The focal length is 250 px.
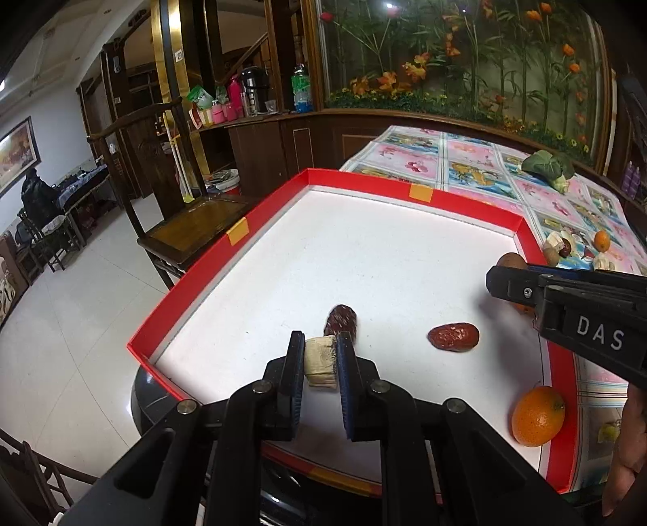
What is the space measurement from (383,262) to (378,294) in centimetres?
3.4

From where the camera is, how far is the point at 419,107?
3.453 feet

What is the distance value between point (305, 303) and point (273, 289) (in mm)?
27

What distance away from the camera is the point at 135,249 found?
171.0cm

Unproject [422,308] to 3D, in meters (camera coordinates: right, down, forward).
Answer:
(0.068, 0.023, 0.157)

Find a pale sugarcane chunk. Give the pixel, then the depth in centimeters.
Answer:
(320, 362), 10.5 centimeters

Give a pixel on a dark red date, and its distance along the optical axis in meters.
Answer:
[342, 320], 0.137 meters

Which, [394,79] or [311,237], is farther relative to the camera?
[394,79]

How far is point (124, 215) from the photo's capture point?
2.359 m

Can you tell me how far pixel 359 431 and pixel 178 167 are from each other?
6.792 feet

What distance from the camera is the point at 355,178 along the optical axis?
266 mm

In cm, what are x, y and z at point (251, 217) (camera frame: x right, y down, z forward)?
(-6.0, -4.9, 20.6)

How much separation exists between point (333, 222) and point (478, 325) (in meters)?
0.157

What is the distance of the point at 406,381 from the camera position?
122mm

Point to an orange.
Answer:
(538,417)

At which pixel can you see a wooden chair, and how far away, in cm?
(182, 227), 83.8 cm

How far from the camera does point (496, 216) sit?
0.708 feet

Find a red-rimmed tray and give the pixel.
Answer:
(239, 236)

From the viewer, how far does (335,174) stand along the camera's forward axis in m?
0.272

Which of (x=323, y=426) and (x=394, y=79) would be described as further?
(x=394, y=79)

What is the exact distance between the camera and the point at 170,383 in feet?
0.363

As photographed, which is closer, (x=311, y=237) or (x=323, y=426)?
(x=323, y=426)
